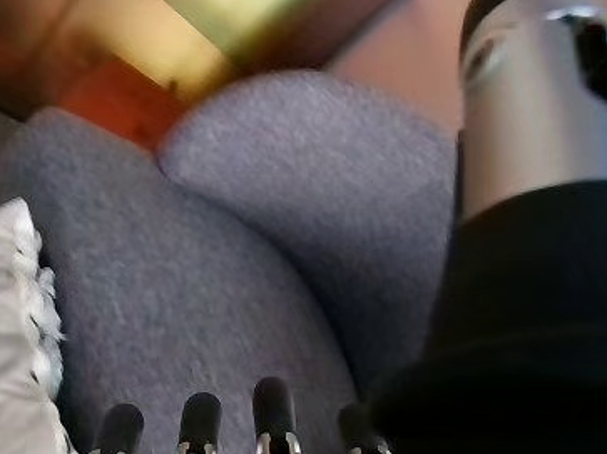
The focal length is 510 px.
When you look at this photo, can you tell me which of the two, pixel (122, 366) or pixel (194, 321), is positioned farther away from the camera that took it? Use a full sentence. -> Between pixel (194, 321) and pixel (122, 366), the one that lies farther from the camera is pixel (194, 321).
camera to pixel (204, 371) distance pls
Report lengths in mm. Use a full sentence. -> The camera depth at pixel (204, 371) is 569 mm.
Estimate how far pixel (437, 159) lies from pixel (44, 259) in the physical scene. Report lengths in mm. Use a full sentence. -> The distance separating pixel (44, 259) and pixel (437, 159) is roughly 719 mm.
